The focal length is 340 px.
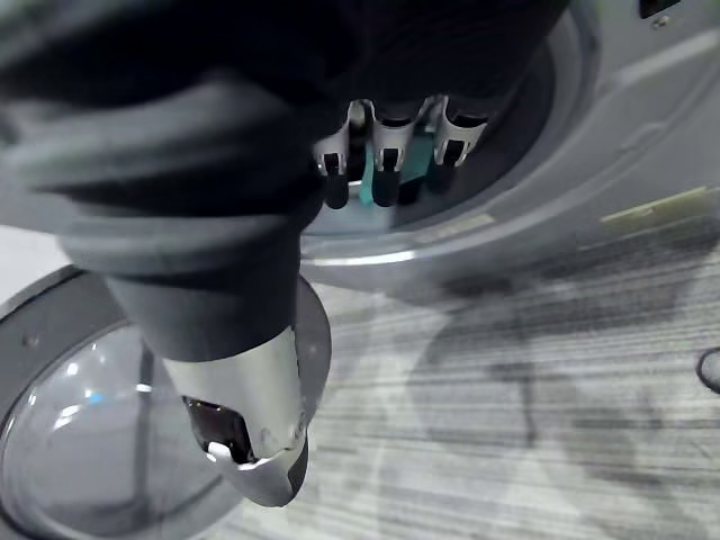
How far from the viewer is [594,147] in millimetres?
266

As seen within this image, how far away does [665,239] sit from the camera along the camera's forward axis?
44.6 centimetres

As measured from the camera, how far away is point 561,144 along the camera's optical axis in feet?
0.854

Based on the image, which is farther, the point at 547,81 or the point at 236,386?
the point at 547,81

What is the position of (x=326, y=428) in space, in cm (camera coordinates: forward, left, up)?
(78.7, 5.4, -33.8)

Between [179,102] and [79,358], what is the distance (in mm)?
358

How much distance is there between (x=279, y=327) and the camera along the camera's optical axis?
0.070m

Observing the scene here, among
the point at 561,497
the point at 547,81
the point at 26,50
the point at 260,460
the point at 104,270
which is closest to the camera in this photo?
the point at 26,50

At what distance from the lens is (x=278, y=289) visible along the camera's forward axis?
0.065m

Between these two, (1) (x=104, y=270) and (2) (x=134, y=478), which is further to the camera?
(2) (x=134, y=478)

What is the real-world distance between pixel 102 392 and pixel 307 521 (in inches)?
26.09

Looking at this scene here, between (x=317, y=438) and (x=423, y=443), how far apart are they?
0.282 m

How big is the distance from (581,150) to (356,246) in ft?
0.808

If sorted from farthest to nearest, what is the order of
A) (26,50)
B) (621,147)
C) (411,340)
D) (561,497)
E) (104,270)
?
(411,340) > (561,497) > (621,147) > (104,270) > (26,50)

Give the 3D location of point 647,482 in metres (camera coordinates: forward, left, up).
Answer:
(0.429, -0.382, -0.258)

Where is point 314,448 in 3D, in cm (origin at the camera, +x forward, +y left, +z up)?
(80.4, 8.5, -39.4)

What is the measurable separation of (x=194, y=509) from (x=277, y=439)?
1.602ft

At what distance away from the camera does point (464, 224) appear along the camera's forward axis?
0.389m

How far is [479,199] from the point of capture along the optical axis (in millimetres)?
336

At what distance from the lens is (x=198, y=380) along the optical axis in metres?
0.069

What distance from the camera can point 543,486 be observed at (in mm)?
502

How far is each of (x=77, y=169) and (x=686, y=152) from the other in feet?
1.346

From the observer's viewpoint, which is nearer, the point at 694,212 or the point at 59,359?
the point at 59,359
